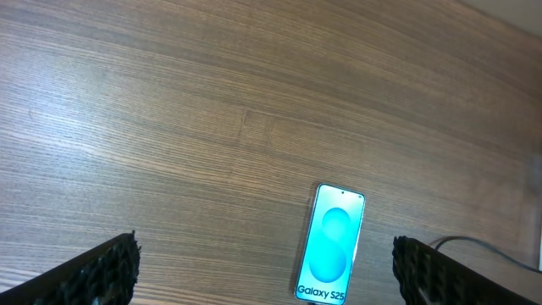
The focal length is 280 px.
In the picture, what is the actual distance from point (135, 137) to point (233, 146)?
11.2 cm

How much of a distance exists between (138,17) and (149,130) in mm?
139

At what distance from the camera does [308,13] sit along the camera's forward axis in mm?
388

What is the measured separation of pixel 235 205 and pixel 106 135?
0.546 ft

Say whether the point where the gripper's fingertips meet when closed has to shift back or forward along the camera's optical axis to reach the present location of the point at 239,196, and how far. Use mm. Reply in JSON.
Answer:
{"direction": "forward", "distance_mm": 240}

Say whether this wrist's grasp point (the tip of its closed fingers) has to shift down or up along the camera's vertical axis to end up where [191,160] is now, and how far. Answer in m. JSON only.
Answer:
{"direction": "up", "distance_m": 0.025}

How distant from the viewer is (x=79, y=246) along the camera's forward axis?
0.286 metres

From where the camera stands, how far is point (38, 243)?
27.7cm

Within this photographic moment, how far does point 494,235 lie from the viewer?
434mm

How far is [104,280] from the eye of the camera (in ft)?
0.253

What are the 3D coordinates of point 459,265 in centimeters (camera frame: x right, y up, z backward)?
(5.0, -3.0, -7.2)

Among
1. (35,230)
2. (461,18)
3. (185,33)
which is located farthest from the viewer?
(461,18)

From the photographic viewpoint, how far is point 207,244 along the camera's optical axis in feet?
1.050

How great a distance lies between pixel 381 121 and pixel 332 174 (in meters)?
0.112

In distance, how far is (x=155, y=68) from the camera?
0.326m

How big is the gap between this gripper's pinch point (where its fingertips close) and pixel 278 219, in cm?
25.4

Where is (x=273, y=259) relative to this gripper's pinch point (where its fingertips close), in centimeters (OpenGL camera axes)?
(0.4, -9.7, -24.3)

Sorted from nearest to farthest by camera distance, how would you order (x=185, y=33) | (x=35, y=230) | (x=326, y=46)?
(x=35, y=230) → (x=185, y=33) → (x=326, y=46)

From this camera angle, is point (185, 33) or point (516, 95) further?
point (516, 95)

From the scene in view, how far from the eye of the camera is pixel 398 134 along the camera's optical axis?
40.6 cm

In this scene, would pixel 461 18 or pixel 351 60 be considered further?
pixel 461 18

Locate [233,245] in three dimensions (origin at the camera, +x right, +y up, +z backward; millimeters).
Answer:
(-46, -110, -327)

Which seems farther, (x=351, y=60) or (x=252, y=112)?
(x=351, y=60)

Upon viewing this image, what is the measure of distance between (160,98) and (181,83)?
3.1 cm

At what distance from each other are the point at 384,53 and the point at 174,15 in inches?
11.95

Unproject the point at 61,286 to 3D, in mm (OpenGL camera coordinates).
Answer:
(-48, -30, -62)

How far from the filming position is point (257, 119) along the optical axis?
1.155 ft
